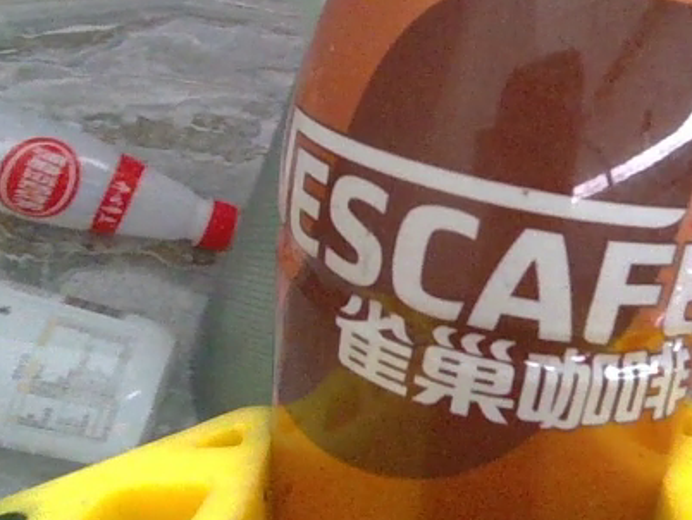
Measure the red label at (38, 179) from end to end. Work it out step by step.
Actual size ≈ 4.3 cm
Edges: (21, 214), (58, 140)
Apparent size = √((58 − 21)² + (214 − 140)²) = 83 px
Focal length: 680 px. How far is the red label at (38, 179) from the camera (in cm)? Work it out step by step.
Distance = focal length × actual size ÷ apparent size = 680 × 4.3 ÷ 83 = 35.2 cm
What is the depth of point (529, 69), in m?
0.055
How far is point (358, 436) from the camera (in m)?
0.063
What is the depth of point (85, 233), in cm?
38.5
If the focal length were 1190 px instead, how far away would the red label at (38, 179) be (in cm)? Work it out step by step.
Distance = focal length × actual size ÷ apparent size = 1190 × 4.3 ÷ 83 = 61.7 cm
